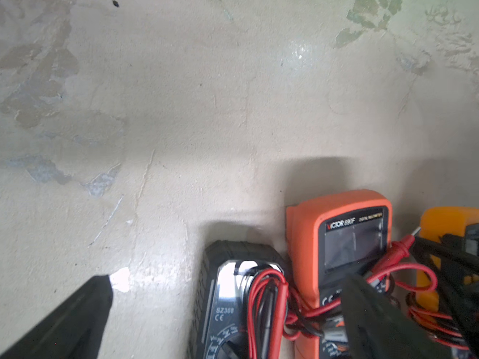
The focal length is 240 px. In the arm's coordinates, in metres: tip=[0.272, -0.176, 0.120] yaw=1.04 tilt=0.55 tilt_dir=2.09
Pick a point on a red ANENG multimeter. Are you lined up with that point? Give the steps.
Red ANENG multimeter: pixel (338, 226)
Going straight down, the gripper lands at: (192, 219)
Gap right in the picture ≈ 0.098 m
Gap up in the picture ≈ -0.001 m
Picture right, in the arm's axes = (cos(yaw), sin(yaw)) = (cos(1.04), sin(1.04)) = (0.506, 0.862)
Picture up, in the arm's axes = (-sin(yaw), cos(yaw)) = (-0.862, 0.506)
Move = gap right × picture right + gap up × picture up = 0.098 × (0.506, 0.862) + (-0.001) × (-0.862, 0.506) = (0.050, 0.084) m
New position = tip + move = (0.272, -0.176) + (0.050, 0.084) = (0.322, -0.092) m
Distance to move = √(0.050² + 0.084²) = 0.098 m
Lined up (within 0.02 m)? 0.098 ≥ 0.02, so no
